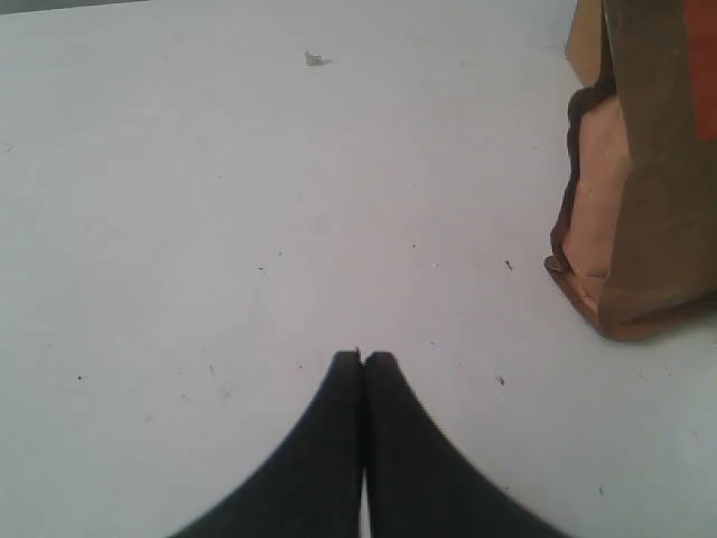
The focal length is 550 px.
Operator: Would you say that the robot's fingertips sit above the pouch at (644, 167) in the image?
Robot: No.
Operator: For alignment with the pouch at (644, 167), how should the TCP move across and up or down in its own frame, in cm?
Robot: 10.8 centimeters right / 2.5 centimeters up.
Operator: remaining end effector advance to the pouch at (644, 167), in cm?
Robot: 10.9 centimeters.
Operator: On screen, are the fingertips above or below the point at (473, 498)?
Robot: Above.
